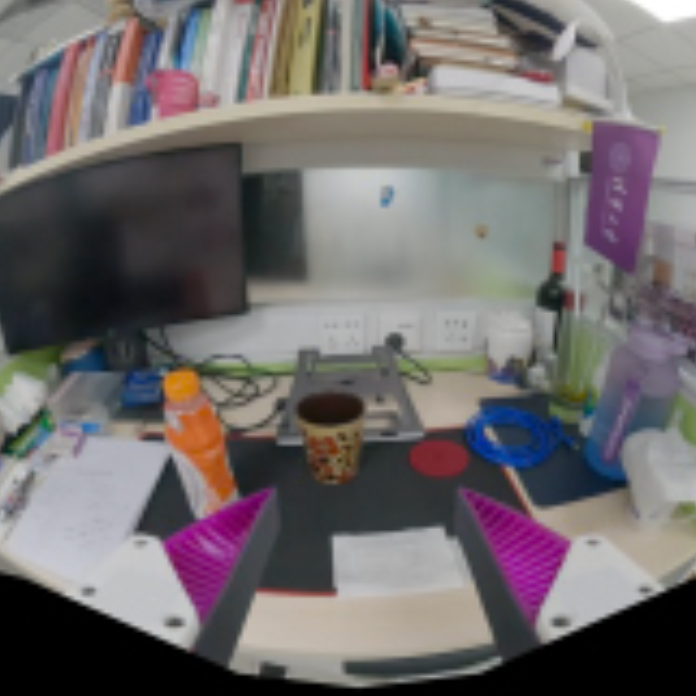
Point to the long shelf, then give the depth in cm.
(287, 123), 46.5 cm

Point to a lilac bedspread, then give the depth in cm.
Not in frame.

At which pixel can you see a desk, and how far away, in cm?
(395, 616), 29.7 cm

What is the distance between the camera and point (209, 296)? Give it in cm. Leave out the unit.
66.2

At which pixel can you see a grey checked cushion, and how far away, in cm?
Not in view.

